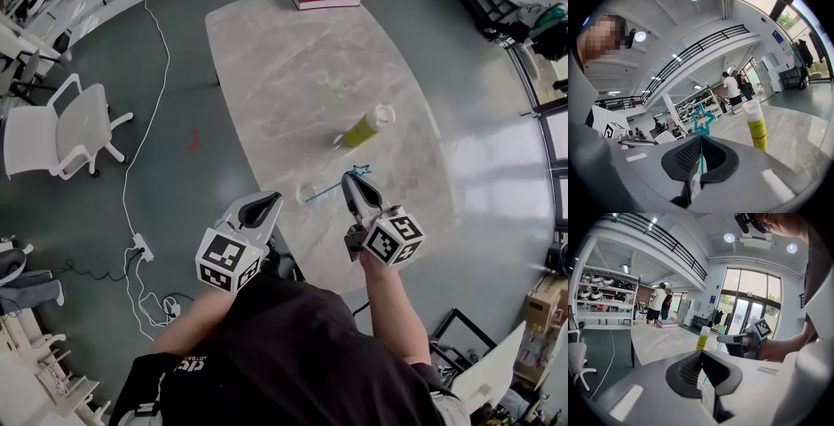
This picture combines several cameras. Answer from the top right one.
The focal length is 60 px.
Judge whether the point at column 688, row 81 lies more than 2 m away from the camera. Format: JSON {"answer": true}
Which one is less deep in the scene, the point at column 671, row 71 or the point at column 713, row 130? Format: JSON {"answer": "point at column 713, row 130"}
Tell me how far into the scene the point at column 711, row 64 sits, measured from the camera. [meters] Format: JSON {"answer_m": 2.79}
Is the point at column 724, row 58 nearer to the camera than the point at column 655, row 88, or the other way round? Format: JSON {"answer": "point at column 724, row 58"}
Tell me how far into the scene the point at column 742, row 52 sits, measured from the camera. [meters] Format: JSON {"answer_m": 2.55}
